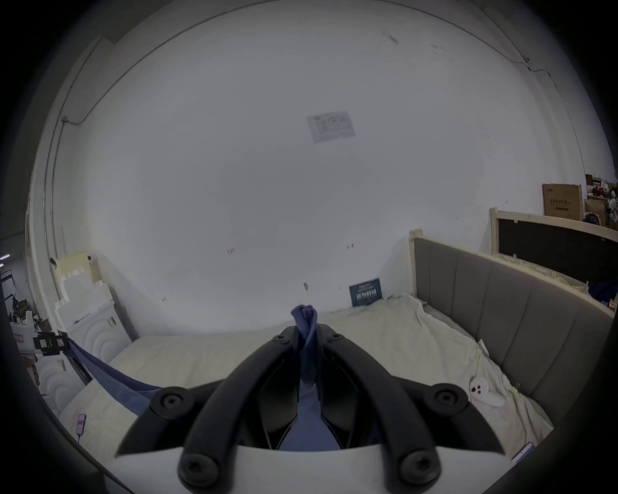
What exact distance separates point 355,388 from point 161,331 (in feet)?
5.22

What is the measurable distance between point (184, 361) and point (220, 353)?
8.69 inches

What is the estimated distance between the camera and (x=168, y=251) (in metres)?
0.89

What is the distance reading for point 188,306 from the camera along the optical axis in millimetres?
956

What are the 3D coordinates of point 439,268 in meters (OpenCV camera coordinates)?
(0.523, 0.084, 0.611)

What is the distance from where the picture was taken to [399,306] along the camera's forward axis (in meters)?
0.79

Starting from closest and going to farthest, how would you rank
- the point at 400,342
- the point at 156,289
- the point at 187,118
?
the point at 400,342 < the point at 187,118 < the point at 156,289

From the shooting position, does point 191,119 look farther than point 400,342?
Yes

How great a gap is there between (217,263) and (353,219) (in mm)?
758

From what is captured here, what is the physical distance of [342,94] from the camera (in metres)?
0.77

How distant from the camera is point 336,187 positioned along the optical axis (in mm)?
863

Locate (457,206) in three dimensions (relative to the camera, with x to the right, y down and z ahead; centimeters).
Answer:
(92.1, -25.3, 87.9)

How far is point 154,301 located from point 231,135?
1.20m

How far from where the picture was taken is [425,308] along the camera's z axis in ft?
2.23

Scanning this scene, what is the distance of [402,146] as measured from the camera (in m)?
0.82

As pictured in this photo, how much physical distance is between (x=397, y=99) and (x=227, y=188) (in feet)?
3.65

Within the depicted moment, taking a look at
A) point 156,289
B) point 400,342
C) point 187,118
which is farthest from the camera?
point 156,289

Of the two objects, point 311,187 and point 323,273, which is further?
point 323,273

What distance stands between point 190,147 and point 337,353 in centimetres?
116.8

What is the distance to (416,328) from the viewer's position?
591mm

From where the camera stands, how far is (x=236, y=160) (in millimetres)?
822

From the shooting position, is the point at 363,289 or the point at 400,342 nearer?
the point at 400,342

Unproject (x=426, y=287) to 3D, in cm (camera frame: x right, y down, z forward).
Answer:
(54.0, 18.2, 72.1)
